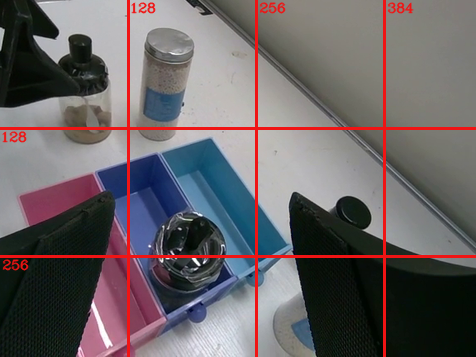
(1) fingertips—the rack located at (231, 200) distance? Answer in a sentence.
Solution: Right now, the rack located at (231, 200) is 27.2 cm from the gripper tips.
